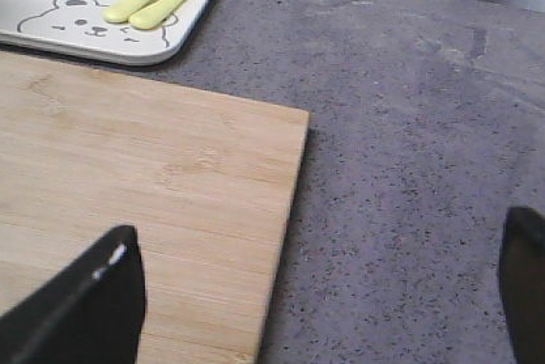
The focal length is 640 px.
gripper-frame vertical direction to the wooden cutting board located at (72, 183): down
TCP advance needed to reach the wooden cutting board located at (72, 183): 20.2cm
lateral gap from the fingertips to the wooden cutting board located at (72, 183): left: 13.2cm
